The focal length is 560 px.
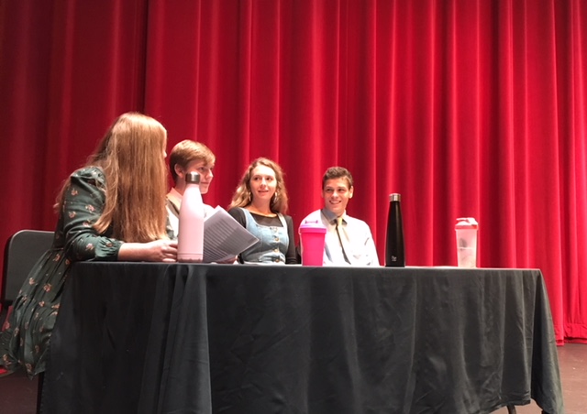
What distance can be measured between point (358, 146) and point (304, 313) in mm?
3089

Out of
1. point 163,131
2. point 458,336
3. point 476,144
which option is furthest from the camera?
point 476,144

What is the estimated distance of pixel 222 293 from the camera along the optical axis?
1103mm

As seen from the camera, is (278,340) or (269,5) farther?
(269,5)

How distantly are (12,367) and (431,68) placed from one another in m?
3.63

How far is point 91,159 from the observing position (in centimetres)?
167

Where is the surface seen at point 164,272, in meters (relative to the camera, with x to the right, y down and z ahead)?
(-0.25, 0.13, 1.09)

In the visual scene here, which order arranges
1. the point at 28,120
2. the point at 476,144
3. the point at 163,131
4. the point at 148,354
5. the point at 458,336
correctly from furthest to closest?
the point at 476,144 > the point at 28,120 > the point at 163,131 > the point at 458,336 > the point at 148,354

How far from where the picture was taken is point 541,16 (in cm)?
451

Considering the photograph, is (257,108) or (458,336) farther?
(257,108)

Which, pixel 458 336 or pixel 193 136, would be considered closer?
pixel 458 336

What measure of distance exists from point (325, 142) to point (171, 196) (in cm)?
170

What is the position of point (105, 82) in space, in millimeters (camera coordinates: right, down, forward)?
(-1130, -749, 3383)

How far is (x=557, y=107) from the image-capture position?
448cm

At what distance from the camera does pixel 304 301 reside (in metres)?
1.14

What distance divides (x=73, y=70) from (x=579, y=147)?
378 cm

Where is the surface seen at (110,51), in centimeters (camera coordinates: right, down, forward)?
(-111, -94, 339)

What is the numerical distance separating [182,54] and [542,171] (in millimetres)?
2891

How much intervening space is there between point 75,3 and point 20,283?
202 cm

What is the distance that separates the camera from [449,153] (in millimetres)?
4238

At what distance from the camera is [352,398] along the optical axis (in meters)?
1.15

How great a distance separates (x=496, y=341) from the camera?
1528 mm

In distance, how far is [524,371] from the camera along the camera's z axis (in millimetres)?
1606
